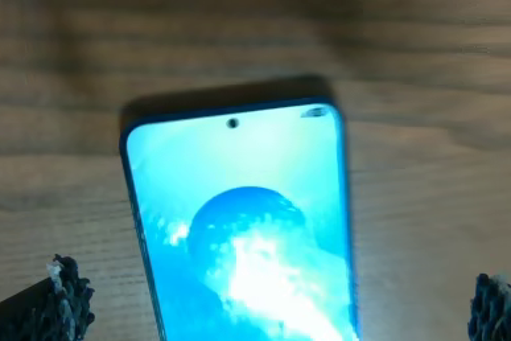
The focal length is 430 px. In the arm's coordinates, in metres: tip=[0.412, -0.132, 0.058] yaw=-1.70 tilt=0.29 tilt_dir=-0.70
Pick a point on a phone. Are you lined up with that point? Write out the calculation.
Phone: pixel (235, 168)
Where the gripper would land: (254, 217)
Offset right in the image ≈ -0.005 m
Offset up in the image ≈ 0.018 m
Image right, in the arm's axes = (cos(yaw), sin(yaw)) = (cos(-1.70), sin(-1.70)) = (-0.129, -0.992)
Image up, in the arm's axes = (-sin(yaw), cos(yaw)) = (0.992, -0.129)
Move = offset right × image right + offset up × image up = -0.005 × (-0.129, -0.992) + 0.018 × (0.992, -0.129) = (0.019, 0.003) m
Target = tip + move = (0.412, -0.132) + (0.019, 0.003) = (0.431, -0.129) m
Length of the move = √(0.019² + 0.003²) = 0.019 m
Lined up (within 0.02 m)? 0.019 < 0.02, so yes
